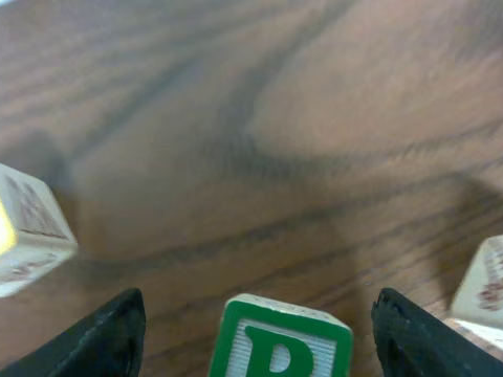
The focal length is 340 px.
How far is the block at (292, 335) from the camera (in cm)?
7.6
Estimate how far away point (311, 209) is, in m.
0.114
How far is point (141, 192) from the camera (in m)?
0.119
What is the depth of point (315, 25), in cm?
13.3
